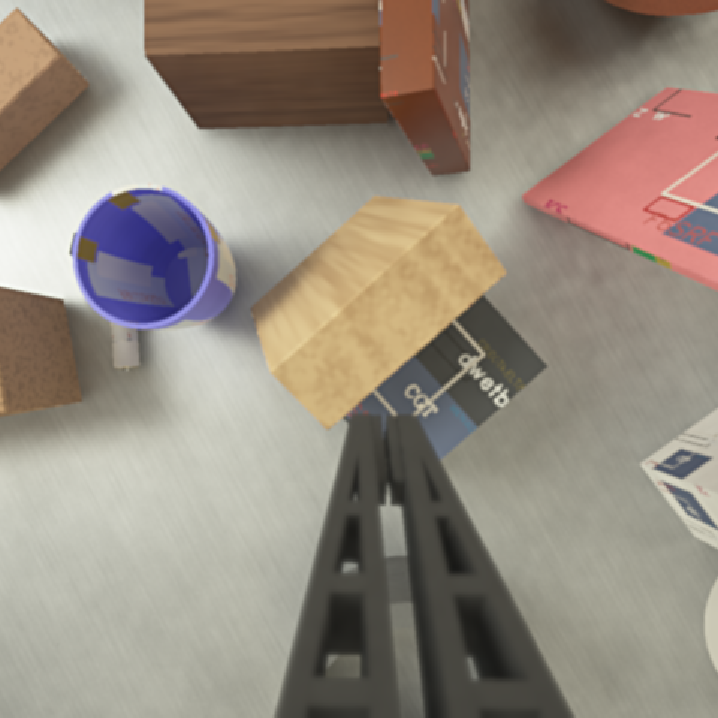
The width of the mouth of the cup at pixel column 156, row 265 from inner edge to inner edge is 4.5 centimetres.
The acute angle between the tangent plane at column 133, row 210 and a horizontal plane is 87 deg.
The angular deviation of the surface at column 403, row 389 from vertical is 90 deg.
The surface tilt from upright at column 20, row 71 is 90 deg.
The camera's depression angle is 89 deg.
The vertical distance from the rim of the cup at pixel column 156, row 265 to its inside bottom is 6.0 centimetres.
